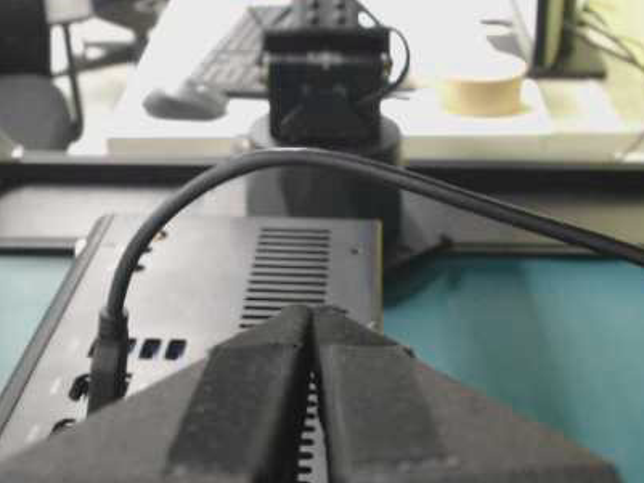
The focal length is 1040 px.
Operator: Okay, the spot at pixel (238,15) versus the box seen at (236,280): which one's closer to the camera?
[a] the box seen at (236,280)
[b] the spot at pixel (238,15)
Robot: [a]
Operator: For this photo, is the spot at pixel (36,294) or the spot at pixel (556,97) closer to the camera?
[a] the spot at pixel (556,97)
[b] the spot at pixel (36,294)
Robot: [b]
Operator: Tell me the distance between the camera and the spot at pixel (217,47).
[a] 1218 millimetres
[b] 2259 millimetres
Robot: [a]
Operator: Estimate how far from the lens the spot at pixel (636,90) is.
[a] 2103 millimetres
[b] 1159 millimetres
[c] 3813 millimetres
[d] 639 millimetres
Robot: [b]
